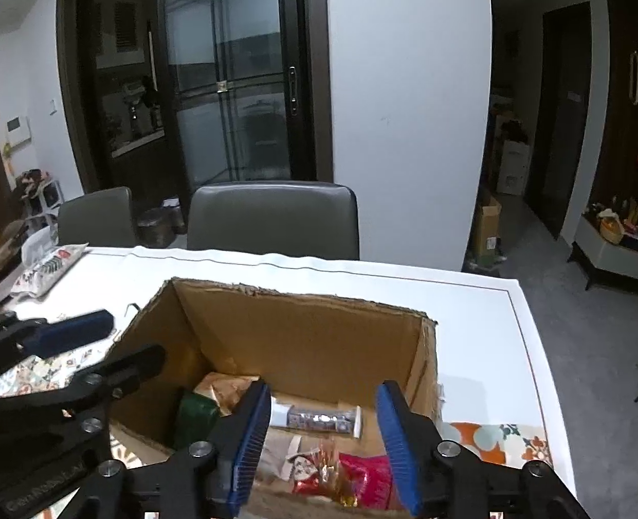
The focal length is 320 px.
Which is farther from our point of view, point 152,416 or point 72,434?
point 152,416

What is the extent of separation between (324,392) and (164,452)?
7.64 inches

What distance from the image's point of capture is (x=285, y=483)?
0.234 metres

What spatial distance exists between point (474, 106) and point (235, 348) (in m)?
1.167

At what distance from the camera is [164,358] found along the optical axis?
0.456 feet

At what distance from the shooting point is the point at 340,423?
271 millimetres

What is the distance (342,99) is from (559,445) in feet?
3.945

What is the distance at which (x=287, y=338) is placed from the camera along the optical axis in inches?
10.71

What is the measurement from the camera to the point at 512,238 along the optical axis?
2.121 metres

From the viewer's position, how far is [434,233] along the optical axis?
130.8 centimetres

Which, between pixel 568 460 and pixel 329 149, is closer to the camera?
pixel 568 460

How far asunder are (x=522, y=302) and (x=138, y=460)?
59.7 centimetres

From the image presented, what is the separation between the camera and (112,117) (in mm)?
2168

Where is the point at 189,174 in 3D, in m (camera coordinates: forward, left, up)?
(1.552, 0.682, 0.467)

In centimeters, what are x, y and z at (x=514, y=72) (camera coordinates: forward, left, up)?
(262.2, -214.6, 220.9)

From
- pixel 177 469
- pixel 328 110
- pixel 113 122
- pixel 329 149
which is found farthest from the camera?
pixel 113 122

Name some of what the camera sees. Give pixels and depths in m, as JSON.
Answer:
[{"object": "pink packet", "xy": [370, 479], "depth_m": 0.213}, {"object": "red-gold wrapped candy", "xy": [327, 471], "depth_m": 0.233}, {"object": "box", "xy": [319, 335], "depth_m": 0.259}]

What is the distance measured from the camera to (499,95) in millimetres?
2876
